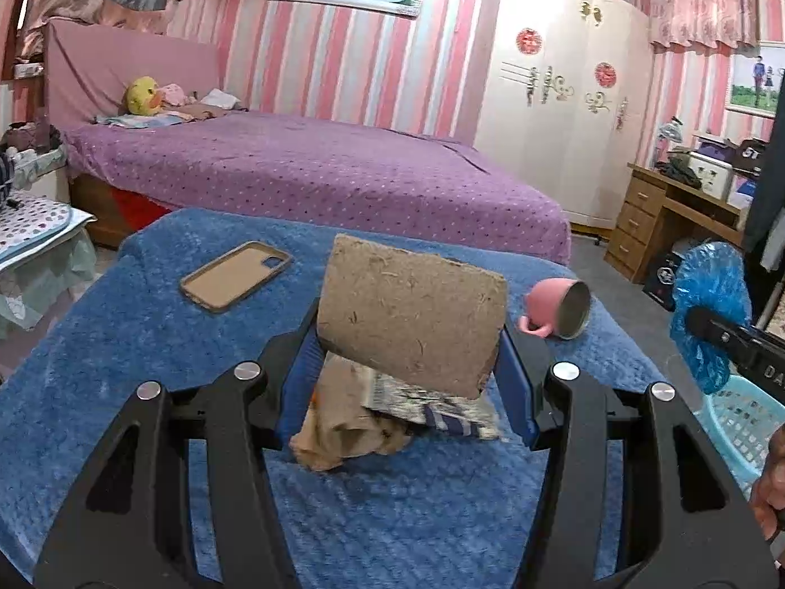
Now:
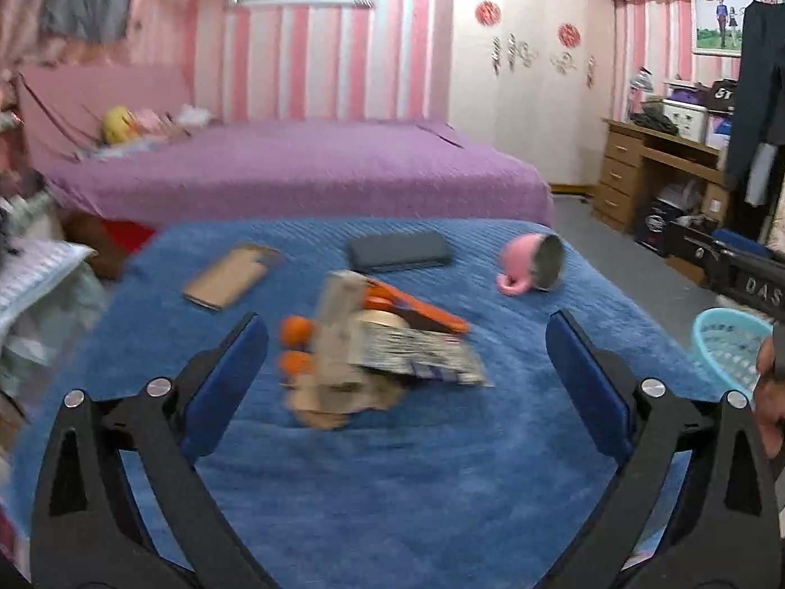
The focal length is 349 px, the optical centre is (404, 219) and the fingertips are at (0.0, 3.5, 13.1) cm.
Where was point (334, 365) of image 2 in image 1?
[344, 405]
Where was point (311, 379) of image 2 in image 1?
[312, 414]
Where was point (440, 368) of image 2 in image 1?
[456, 420]
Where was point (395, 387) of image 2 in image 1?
[401, 432]
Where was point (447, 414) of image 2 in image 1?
[456, 467]
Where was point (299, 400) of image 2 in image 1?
[298, 435]
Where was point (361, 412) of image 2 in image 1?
[363, 456]
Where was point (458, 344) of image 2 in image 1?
[476, 393]
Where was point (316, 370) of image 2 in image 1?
[320, 407]
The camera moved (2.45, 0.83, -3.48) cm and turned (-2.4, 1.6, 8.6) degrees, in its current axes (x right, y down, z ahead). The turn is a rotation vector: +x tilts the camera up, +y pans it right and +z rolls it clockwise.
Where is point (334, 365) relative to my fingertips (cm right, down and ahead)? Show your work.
Match in image 1: (344, 405)
Lens distortion: too large to triangulate
Depth by eye ≈ 23.4 cm
Right of the camera ≈ -5.1 cm
Down from the camera ≈ 10.6 cm
Offset = (right, down, depth) - fingertips = (-5.1, 10.6, 23.4) - (0.0, 3.5, 13.1) = (-5.1, 7.1, 10.3) cm
Would closing now pinch that exact spot? no
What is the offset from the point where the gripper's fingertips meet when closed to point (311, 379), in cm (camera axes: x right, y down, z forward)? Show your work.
Match in image 1: (312, 414)
Lens distortion: too large to triangulate
Depth by eye ≈ 24.2 cm
Right of the camera ≈ -7.2 cm
Down from the camera ≈ 12.3 cm
Offset = (right, down, depth) - fingertips = (-7.2, 12.3, 24.2) - (0.0, 3.5, 13.1) = (-7.2, 8.8, 11.1) cm
Would closing now pinch that exact spot? no
